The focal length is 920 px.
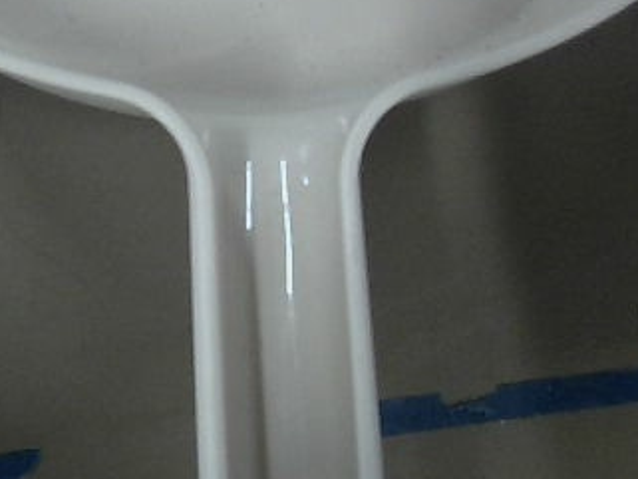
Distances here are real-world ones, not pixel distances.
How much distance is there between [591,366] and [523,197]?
51 mm

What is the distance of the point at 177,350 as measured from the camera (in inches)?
9.83

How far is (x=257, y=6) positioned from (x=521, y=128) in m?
0.086

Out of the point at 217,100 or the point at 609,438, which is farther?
the point at 609,438

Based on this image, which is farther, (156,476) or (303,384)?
(156,476)

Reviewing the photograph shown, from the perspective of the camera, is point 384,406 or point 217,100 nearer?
point 217,100

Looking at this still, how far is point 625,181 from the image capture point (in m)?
0.271

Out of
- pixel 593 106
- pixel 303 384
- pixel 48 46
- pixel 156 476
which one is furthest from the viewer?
pixel 593 106

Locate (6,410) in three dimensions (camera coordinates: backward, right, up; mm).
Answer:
(-242, -84, -46)

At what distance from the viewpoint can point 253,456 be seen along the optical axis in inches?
5.75

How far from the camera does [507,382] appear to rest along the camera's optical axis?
0.265 metres

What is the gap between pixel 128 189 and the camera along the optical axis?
247 mm

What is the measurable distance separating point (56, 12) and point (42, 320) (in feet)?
0.271

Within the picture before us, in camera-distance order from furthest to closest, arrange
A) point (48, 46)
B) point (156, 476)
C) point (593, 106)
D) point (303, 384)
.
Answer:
point (593, 106), point (156, 476), point (48, 46), point (303, 384)

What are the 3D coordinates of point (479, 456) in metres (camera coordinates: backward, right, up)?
(-0.264, 0.045, -0.061)

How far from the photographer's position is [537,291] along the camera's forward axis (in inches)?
10.50

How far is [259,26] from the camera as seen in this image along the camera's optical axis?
0.225 meters

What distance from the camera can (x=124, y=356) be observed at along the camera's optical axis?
24.7 centimetres

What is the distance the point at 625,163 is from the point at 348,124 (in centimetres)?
14.2

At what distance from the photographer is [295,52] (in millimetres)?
227

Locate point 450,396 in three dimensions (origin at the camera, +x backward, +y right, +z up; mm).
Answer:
(-263, 36, -44)

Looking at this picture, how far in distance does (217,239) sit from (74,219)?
10.8cm

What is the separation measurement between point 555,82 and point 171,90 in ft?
0.365
